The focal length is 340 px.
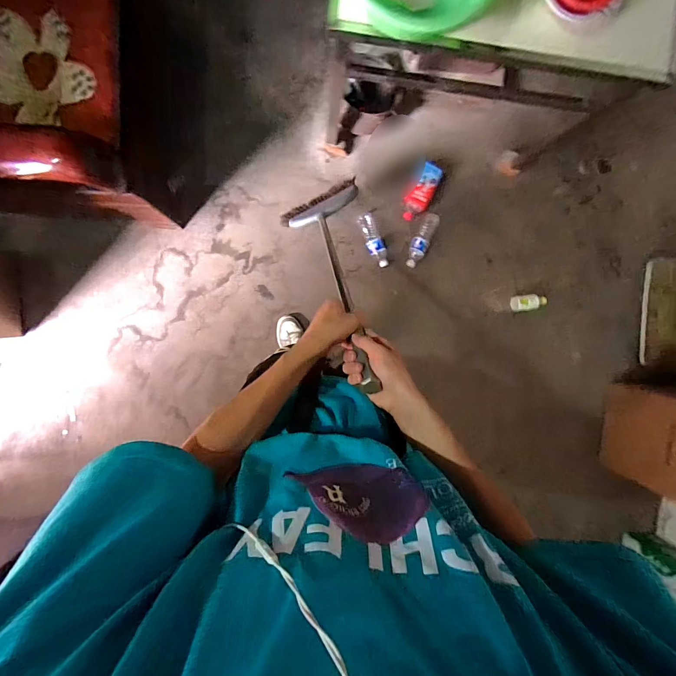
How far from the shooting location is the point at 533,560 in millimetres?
319

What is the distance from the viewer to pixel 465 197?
1.447 meters

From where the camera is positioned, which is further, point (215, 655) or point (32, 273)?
point (32, 273)

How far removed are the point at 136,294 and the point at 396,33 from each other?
45.38 inches

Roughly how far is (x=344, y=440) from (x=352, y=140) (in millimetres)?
1285

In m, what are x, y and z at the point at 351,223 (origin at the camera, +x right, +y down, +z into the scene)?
(0.050, -0.438, 1.313)

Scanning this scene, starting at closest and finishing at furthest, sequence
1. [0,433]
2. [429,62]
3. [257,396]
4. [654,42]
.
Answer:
[257,396], [654,42], [429,62], [0,433]

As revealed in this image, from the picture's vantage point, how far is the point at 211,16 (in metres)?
1.139

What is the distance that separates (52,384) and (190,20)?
1385mm

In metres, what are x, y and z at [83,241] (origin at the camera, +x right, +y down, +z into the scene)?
(-0.913, -0.348, 1.234)

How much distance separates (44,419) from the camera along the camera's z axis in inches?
55.79

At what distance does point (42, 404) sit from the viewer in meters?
1.382

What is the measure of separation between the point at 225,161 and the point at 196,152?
100mm

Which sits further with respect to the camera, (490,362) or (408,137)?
(490,362)

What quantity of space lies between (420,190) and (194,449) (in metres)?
1.234

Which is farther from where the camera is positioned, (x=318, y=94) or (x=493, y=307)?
(x=493, y=307)

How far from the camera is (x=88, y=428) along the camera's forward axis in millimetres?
1324

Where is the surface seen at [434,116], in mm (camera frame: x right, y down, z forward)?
(365, -833, 1296)

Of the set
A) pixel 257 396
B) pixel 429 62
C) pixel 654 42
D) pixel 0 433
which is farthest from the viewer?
pixel 0 433

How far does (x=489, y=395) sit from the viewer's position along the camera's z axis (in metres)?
1.574

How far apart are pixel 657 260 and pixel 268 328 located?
60.53 inches

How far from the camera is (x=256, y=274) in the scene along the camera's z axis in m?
1.330

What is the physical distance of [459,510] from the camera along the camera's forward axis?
0.324 m
